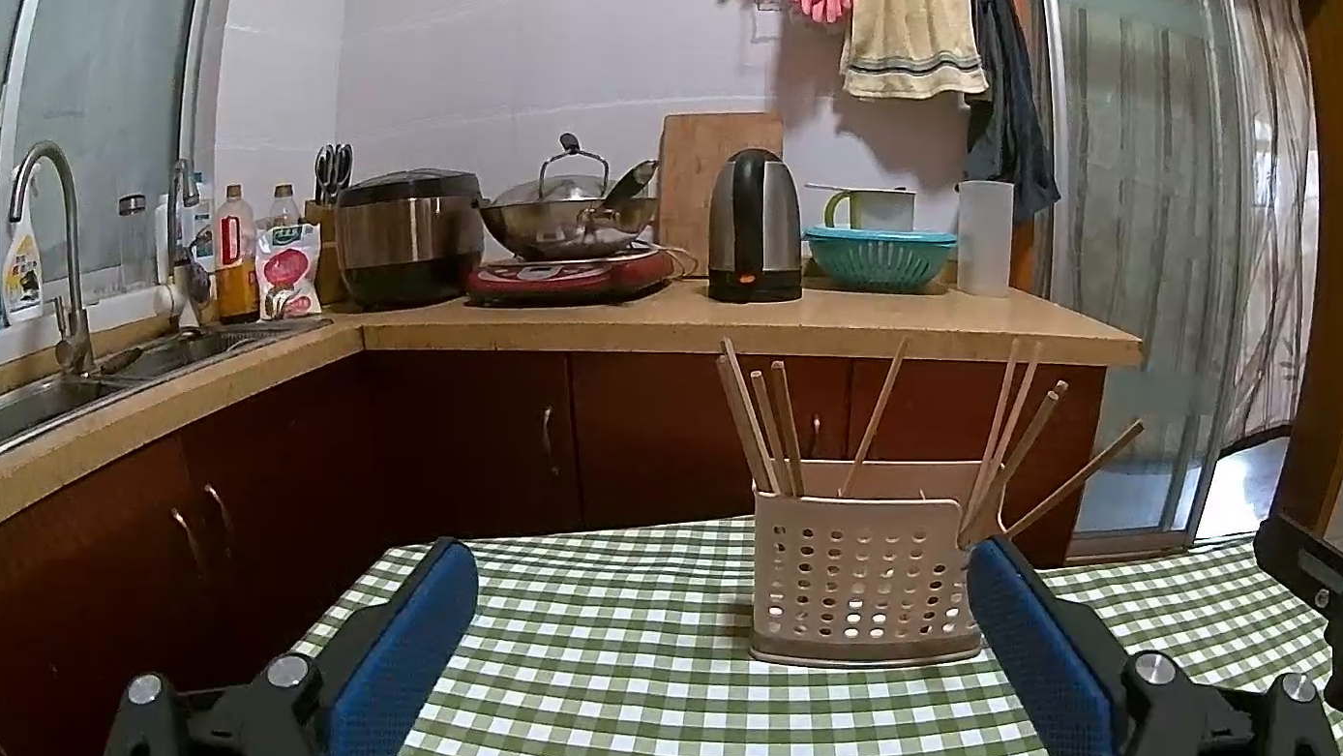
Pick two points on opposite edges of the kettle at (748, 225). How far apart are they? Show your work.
True size ~ 13.7 cm
Edge pixels: (710, 225), (799, 225)
Size in pixels = 799 - 710 = 89 px
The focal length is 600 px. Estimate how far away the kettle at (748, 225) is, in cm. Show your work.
Depth = focal length * true size / size in pixels = 600 * 13.7 / 89 = 92.4 cm
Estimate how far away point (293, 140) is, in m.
1.14
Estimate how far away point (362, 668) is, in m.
0.07
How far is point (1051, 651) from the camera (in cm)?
7.6
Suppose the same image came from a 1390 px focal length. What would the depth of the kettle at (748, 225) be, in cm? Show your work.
Depth = focal length * true size / size in pixels = 1390 * 13.7 / 89 = 214.0 cm
